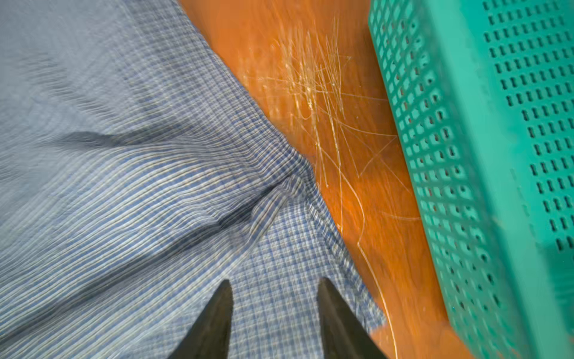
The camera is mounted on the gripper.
**left or right for the cloth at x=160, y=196
Format: JSON**
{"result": "left"}

**fingertips—the teal basket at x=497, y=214 distance? Measure in metres. Format: JSON**
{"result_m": 0.096}

**Going 0.06 m along the direction the fingers point: short of the cloth still? Format: JSON**
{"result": true}

